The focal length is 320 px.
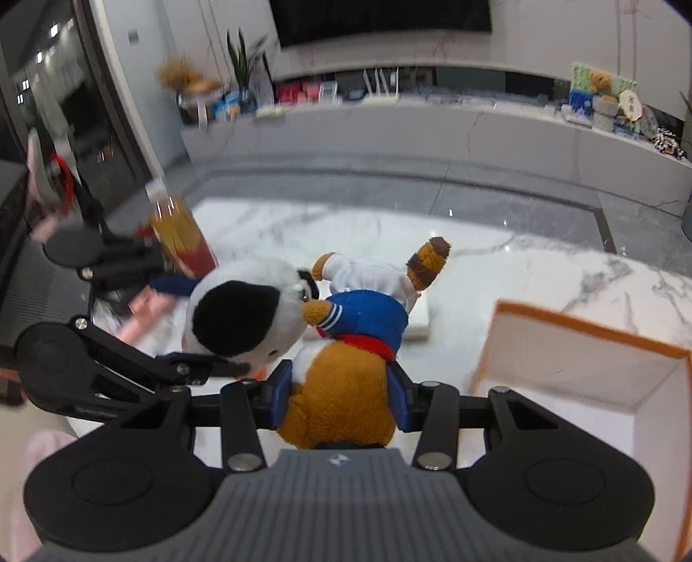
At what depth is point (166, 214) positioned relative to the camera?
385mm

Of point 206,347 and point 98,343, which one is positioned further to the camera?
point 206,347

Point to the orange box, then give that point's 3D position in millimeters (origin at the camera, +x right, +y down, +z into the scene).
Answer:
[580,359], at (188, 53, 198)

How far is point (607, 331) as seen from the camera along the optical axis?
0.17 m

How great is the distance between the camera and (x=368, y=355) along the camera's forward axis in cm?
12.6

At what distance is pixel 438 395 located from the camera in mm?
93

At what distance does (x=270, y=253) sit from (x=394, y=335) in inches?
14.83

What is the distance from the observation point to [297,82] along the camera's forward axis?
1801 mm

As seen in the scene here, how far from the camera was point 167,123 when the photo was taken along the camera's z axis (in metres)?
2.22

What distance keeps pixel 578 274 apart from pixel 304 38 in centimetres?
194.9

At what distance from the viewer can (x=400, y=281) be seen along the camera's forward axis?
159 mm

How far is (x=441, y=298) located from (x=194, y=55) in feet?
8.88

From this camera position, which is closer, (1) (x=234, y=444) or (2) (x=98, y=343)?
(1) (x=234, y=444)

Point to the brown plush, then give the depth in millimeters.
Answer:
[346, 381], 117 millimeters

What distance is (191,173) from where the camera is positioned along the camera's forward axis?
7.484ft

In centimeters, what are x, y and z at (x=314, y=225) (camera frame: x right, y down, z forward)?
(-4.3, -10.7, 51.5)

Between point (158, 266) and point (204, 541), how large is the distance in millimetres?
157

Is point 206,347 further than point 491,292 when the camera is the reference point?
No

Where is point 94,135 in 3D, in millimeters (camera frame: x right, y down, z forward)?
(-2057, -1315, 1867)
